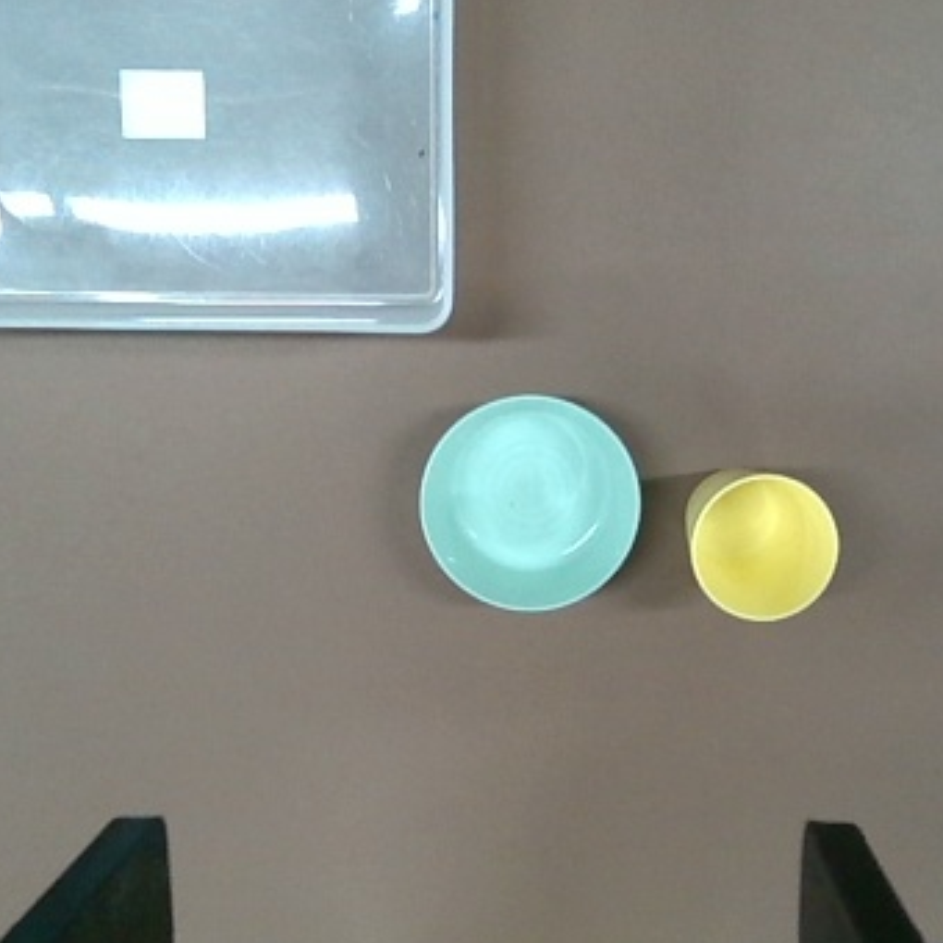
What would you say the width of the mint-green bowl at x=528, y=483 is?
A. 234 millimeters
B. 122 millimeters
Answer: B.
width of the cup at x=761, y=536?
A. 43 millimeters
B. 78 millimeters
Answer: B.
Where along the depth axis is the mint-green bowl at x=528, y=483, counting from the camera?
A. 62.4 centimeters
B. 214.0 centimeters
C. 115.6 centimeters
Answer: A.
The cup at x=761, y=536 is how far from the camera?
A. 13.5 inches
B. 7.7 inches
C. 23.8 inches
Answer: C.
